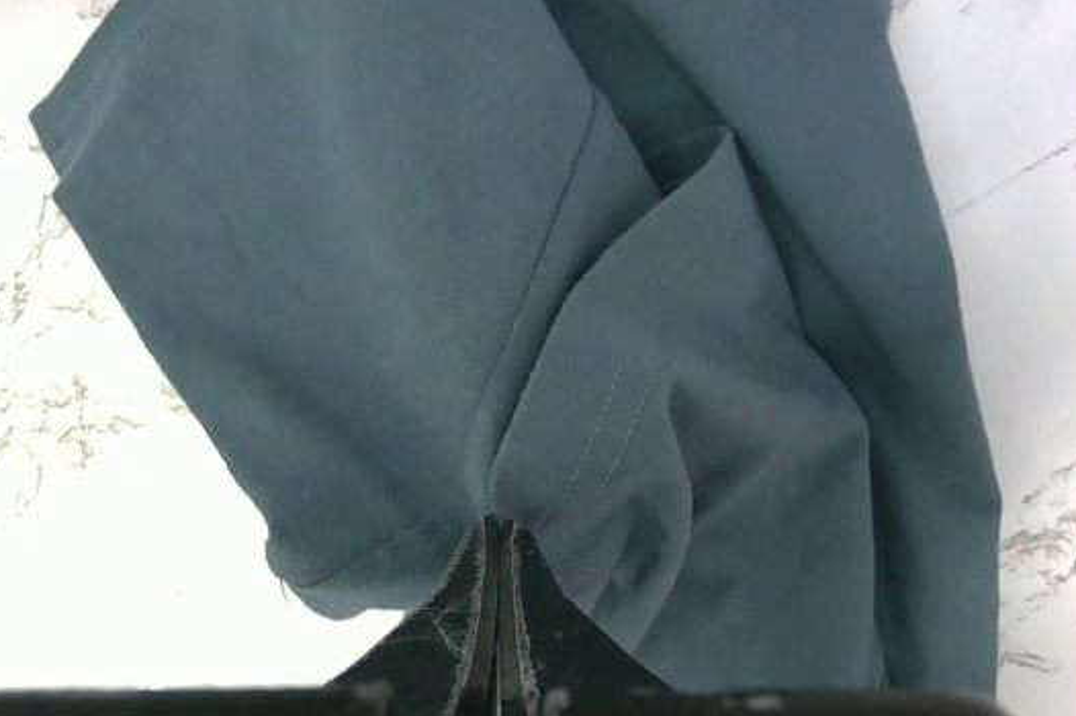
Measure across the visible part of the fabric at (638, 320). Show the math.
Real size ≈ 23.0 cm
Opposite edges: (133, 320), (960, 320)
Size in pixels = 960 - 133 = 827 px
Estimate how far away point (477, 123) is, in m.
0.197
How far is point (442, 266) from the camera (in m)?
0.202
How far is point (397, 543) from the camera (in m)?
0.230
